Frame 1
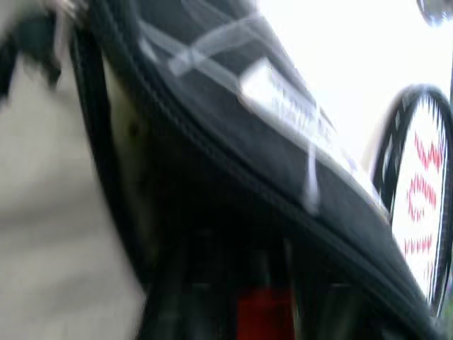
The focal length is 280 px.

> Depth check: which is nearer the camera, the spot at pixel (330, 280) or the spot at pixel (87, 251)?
spot at pixel (330, 280)
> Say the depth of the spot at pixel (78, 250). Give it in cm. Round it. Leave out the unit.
12
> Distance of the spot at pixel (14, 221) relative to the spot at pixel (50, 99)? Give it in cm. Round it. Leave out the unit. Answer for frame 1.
5
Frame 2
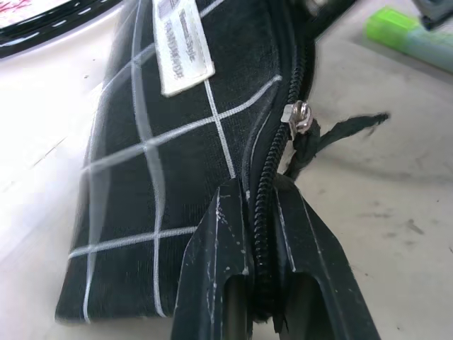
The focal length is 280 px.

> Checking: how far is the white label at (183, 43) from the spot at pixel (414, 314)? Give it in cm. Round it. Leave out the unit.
16
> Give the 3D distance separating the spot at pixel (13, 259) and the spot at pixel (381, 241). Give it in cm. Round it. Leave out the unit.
19
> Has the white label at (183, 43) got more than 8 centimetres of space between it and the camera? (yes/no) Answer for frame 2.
Yes.
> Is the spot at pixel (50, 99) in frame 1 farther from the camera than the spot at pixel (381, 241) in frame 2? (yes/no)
No.
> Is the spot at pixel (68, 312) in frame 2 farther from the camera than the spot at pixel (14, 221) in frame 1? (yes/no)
Yes.
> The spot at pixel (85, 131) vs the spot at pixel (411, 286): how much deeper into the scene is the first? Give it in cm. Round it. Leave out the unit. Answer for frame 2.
8
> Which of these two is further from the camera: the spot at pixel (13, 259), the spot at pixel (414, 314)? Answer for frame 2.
spot at pixel (13, 259)
